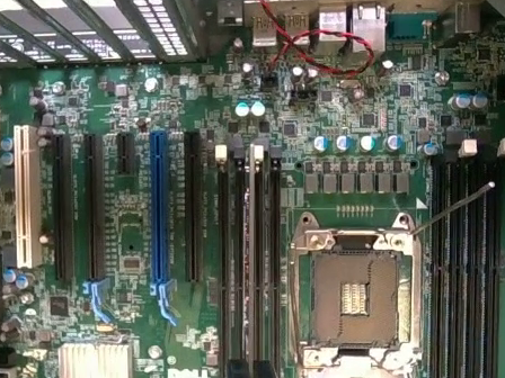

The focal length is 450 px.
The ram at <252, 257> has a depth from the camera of 26.3 cm.
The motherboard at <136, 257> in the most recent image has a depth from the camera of 26.9 cm.
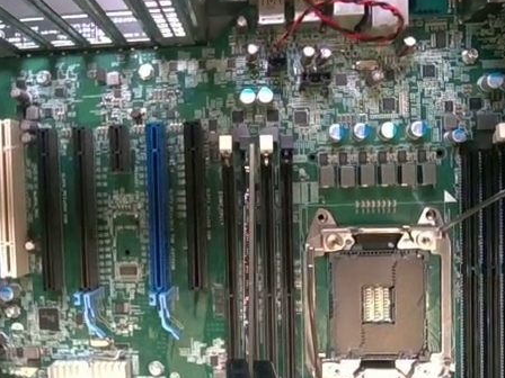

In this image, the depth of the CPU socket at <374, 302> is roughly 24.0 cm.
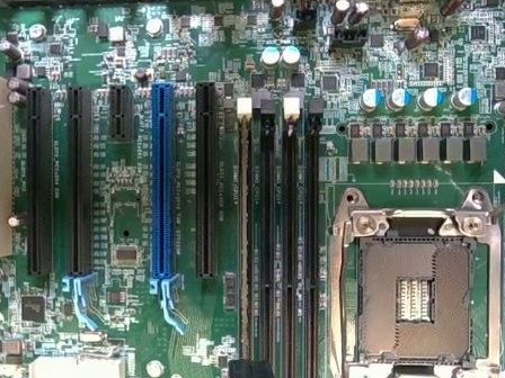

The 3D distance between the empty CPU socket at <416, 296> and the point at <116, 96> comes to 16.7 cm.
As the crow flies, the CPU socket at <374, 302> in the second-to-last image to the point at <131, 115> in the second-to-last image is 16.6 cm.
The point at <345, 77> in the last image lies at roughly 21.4 cm from the camera.
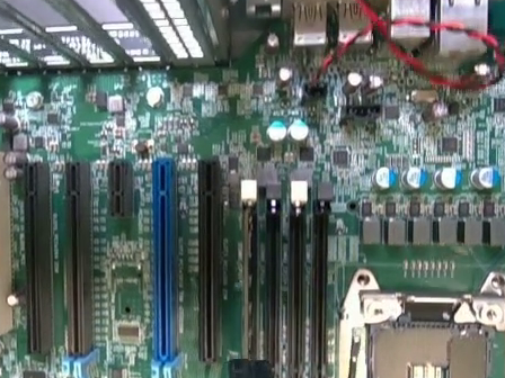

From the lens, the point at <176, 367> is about 19.5 cm away.
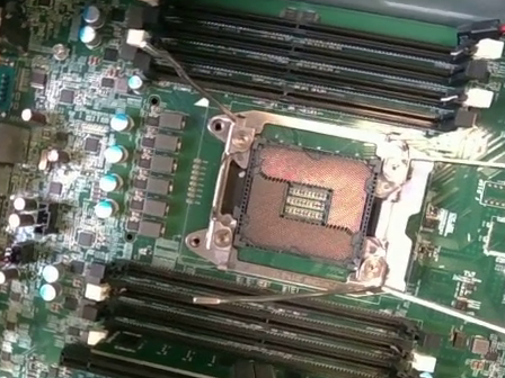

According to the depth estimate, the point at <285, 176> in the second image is 23.8 cm from the camera.
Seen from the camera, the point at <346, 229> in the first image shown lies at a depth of 26.5 cm.
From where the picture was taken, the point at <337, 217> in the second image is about 24.2 cm away.
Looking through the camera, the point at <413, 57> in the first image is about 26.9 cm away.
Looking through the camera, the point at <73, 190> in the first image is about 26.8 cm away.
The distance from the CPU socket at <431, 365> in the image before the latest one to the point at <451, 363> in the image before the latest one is 0.8 cm.
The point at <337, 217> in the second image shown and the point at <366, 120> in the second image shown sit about 5.4 cm from each other.
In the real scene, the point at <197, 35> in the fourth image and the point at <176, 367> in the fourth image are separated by 14.2 cm, point to point.
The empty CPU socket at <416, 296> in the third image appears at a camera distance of 20.9 cm.
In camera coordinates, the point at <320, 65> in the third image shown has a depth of 21.4 cm.
